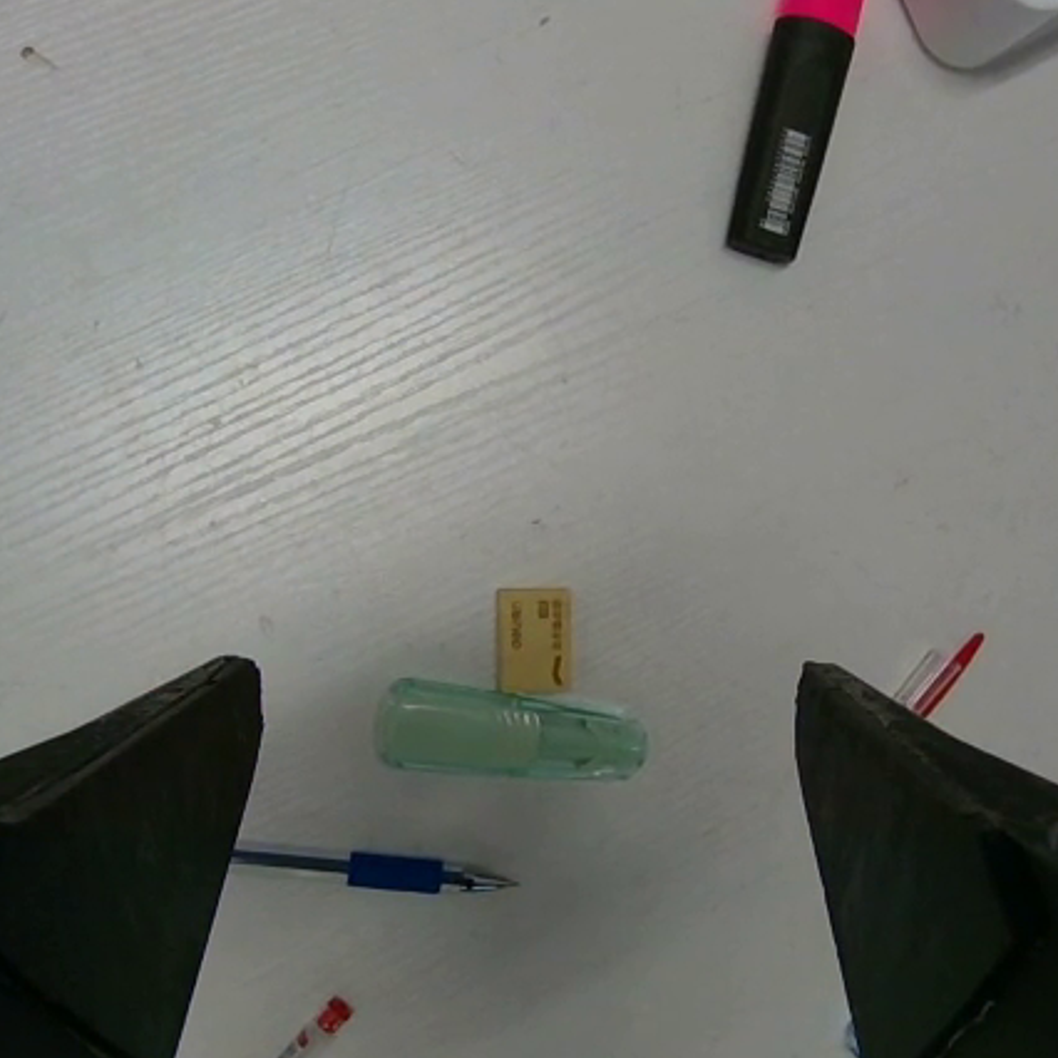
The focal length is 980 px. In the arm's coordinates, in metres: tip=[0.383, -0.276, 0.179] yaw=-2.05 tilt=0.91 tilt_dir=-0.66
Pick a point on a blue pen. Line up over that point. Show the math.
Blue pen: at (381, 872)
Going straight down, the gripper lands at: (429, 626)
Gap right in the image: about -0.015 m
Gap up in the image: about -0.077 m
Image right, in the arm's axes = (cos(yaw), sin(yaw)) = (cos(-2.05), sin(-2.05)) = (-0.461, -0.887)
Image up, in the arm's axes = (-sin(yaw), cos(yaw)) = (0.887, -0.461)
Move = gap right * image right + gap up * image up = -0.015 * (-0.461, -0.887) + (-0.077) * (0.887, -0.461) = (-0.061, 0.049) m
Target = tip + move = (0.383, -0.276) + (-0.061, 0.049) = (0.322, -0.227) m
Distance to move = sqrt((-0.061)^2 + 0.049^2) = 0.078 m
Lined up before the move (within 0.02 m)? 0.078 >= 0.02, so no
